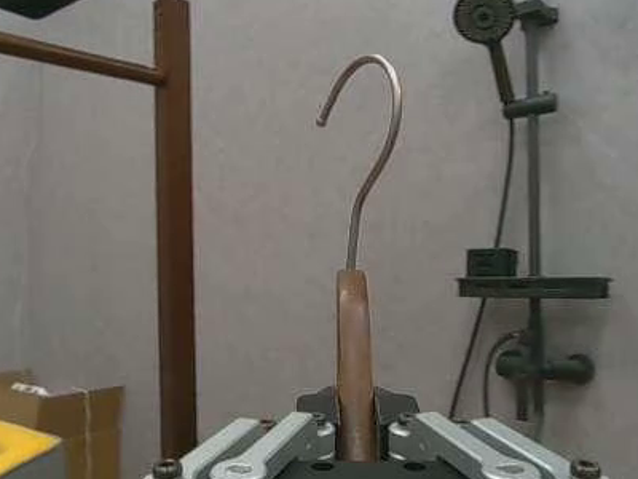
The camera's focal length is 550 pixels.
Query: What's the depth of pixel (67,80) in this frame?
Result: 223 cm
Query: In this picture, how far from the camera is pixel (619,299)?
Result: 105 cm
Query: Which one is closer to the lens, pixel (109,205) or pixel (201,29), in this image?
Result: pixel (201,29)
